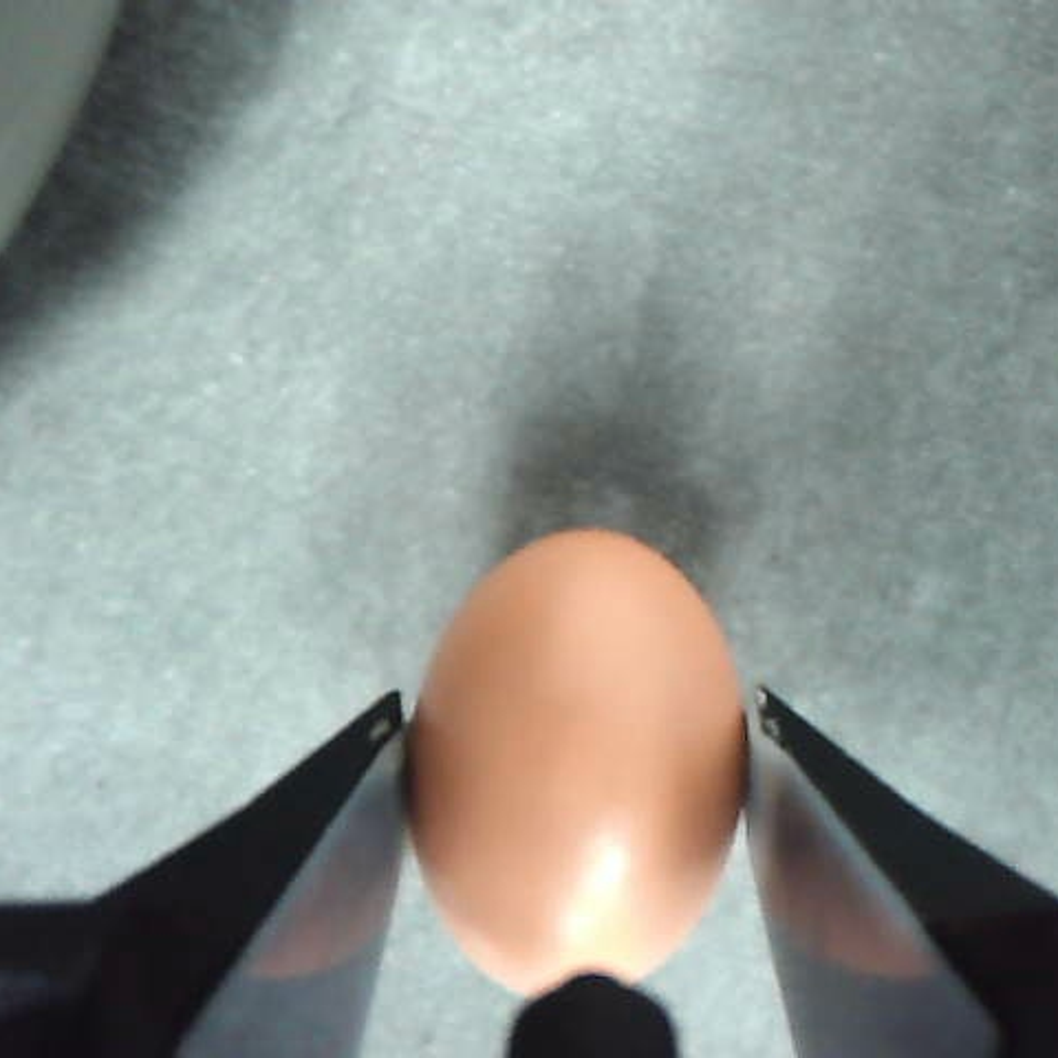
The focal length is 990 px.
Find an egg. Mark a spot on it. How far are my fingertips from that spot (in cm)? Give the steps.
Where the fingertips would meet: pixel (576, 717), depth ≈ 13.4 cm
Egg: pixel (576, 732), depth ≈ 10.6 cm
Ahead = object depth - fingertip depth = 10.6 - 13.4 = -2.8 cm
Right of the fingertips ≈ 0.0 cm
Down from the fingertips ≈ -0.4 cm
Distance = √(ahead² + right² + down²) = √((-2.8)² + 0.0² + (-0.4)²) = 2.8 cm
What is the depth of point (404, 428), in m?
0.15
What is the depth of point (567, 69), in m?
0.14
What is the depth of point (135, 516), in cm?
15.2
